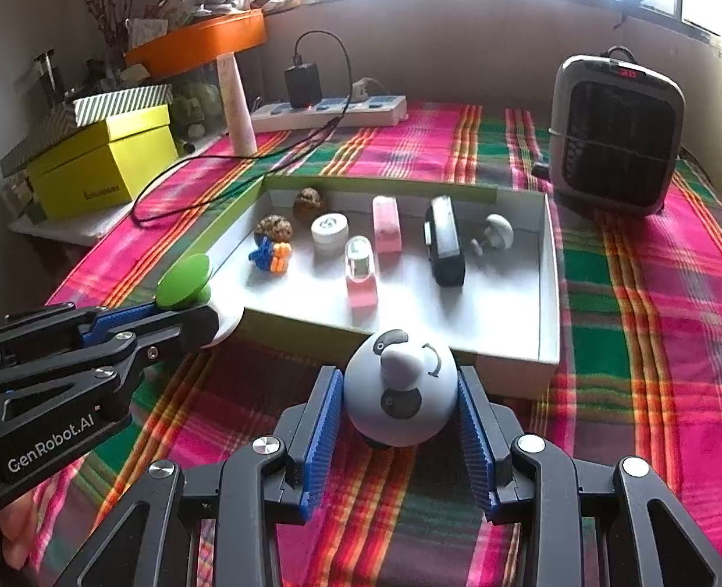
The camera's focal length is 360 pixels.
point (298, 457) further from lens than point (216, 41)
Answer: Nope.
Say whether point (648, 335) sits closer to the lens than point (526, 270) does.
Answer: Yep.
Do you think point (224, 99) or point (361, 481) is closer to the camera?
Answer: Point (361, 481).
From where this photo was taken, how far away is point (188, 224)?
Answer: 0.34 metres.
